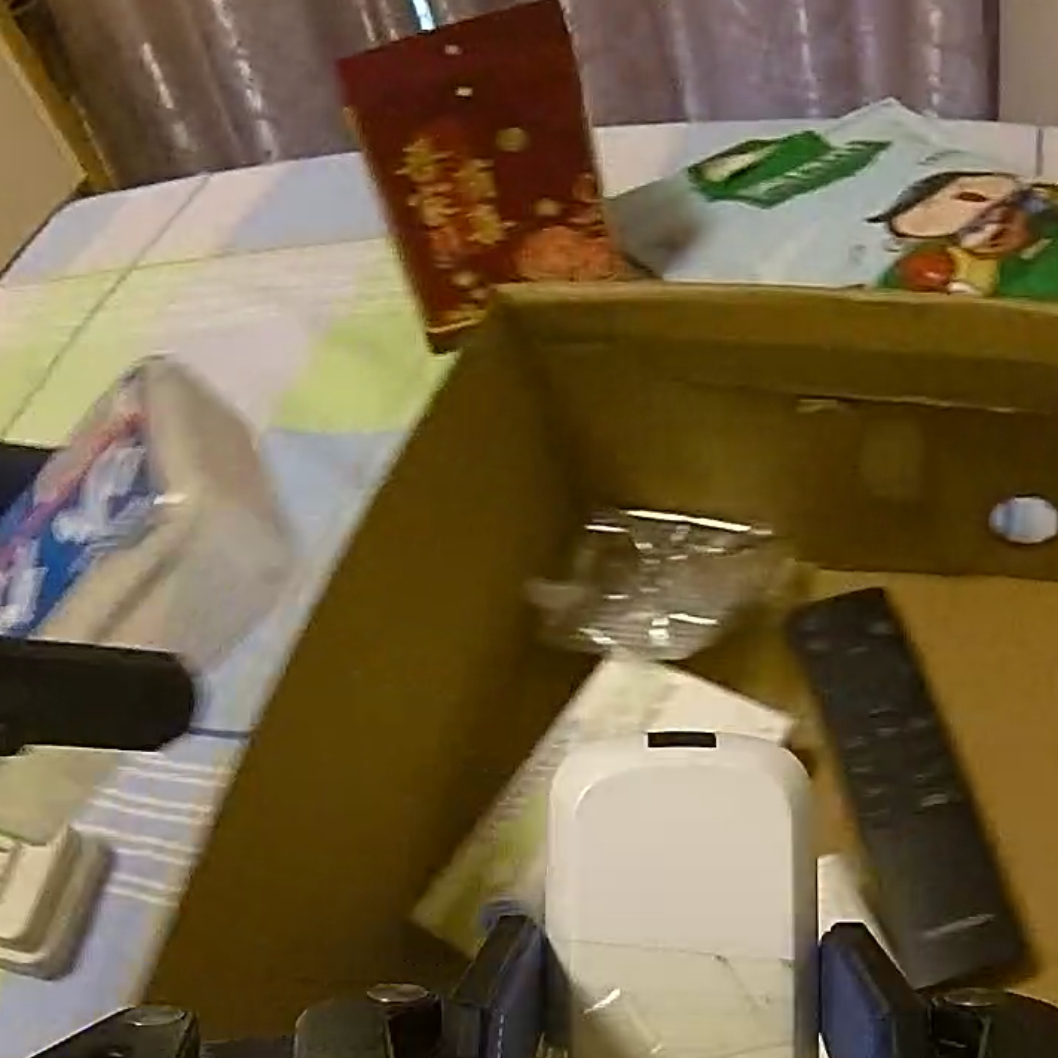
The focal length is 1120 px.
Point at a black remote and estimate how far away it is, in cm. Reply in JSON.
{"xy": [939, 890], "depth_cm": 32.6}
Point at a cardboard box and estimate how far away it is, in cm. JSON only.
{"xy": [874, 428], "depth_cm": 35.8}
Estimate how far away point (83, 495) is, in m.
0.179
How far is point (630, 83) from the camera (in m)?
1.465
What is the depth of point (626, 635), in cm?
38.2
